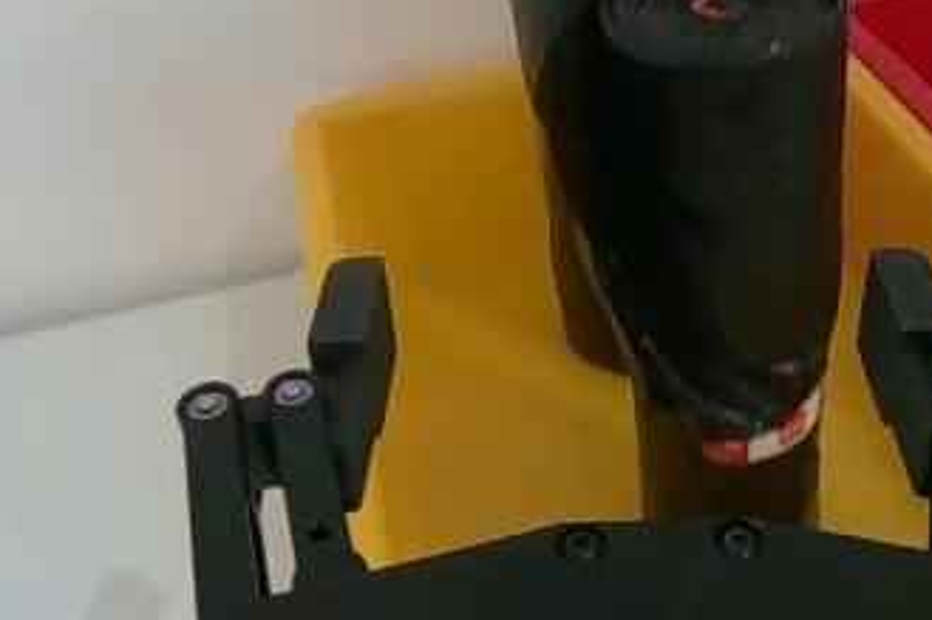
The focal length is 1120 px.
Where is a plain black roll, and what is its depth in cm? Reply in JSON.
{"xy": [703, 165], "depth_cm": 18.8}
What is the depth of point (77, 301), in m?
0.402
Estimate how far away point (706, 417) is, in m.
0.216
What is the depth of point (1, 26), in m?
0.343
